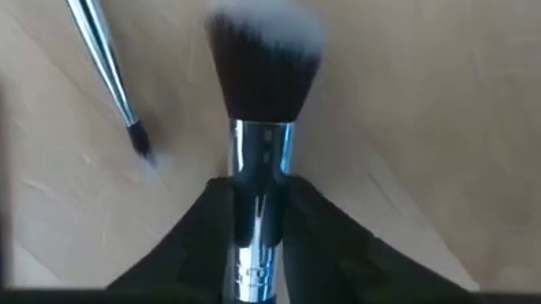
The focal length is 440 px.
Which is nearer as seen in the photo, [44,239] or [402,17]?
[402,17]

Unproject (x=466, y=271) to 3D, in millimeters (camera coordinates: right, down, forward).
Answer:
(42, 26, 103)

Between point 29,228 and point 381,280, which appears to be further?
point 29,228

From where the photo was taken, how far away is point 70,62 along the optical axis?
3.38 inches

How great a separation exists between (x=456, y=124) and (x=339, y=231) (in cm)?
3.2

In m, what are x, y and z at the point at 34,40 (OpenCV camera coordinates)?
(-0.048, -0.023, 0.084)

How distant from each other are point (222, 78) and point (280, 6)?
0.056ft

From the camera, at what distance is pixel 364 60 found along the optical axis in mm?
85

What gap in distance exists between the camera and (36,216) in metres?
0.100

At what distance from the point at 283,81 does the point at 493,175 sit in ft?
0.153

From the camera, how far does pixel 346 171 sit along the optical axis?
0.309 feet

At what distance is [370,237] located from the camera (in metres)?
0.078

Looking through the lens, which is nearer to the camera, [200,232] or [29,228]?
[200,232]

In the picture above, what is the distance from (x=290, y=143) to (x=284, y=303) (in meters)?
0.041

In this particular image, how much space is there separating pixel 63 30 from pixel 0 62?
0.016 meters

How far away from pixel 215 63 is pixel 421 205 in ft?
0.169

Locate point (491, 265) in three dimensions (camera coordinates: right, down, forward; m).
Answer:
(0.047, 0.024, 0.102)

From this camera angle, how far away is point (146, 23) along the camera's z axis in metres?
0.083

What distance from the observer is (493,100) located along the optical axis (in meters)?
0.088

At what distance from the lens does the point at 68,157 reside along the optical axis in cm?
9.4

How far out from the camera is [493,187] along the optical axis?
0.312 ft
